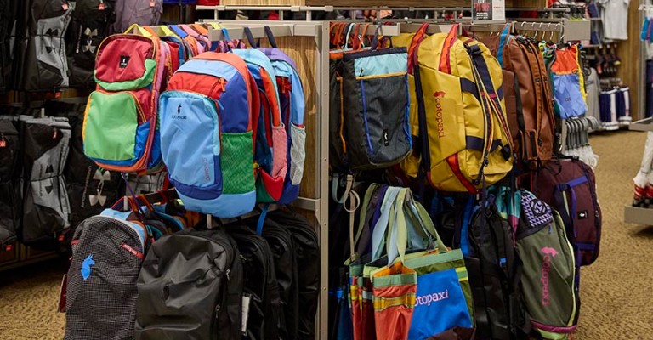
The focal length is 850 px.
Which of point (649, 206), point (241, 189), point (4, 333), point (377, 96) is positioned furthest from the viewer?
point (649, 206)

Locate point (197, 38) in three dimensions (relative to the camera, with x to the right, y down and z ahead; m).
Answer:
(-0.44, -0.45, 2.90)

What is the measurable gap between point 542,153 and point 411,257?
0.88 metres

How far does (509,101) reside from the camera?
11.6ft

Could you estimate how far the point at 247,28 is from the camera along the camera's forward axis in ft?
9.30

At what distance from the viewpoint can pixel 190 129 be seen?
2.42 m

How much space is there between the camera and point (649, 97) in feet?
33.5

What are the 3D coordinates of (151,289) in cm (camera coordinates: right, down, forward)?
(-51, 35, 250)

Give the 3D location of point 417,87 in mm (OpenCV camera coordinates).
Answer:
(347, -315, 3229)

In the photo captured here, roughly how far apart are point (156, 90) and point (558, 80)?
210 centimetres

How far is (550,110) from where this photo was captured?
143 inches

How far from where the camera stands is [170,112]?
2453 millimetres

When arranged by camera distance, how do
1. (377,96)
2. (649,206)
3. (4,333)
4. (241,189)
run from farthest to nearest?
(649,206) > (4,333) > (377,96) > (241,189)

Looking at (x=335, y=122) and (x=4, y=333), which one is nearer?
(x=335, y=122)

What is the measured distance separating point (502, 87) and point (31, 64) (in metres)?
2.53

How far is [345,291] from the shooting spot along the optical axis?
3.20m

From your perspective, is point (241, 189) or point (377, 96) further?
point (377, 96)

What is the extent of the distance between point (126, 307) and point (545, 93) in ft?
6.55

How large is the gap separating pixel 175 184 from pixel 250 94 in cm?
34

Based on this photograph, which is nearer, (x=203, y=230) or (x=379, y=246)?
(x=203, y=230)

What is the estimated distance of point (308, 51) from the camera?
3006 millimetres

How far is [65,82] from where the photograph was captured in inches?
185

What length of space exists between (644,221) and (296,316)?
3.74 m
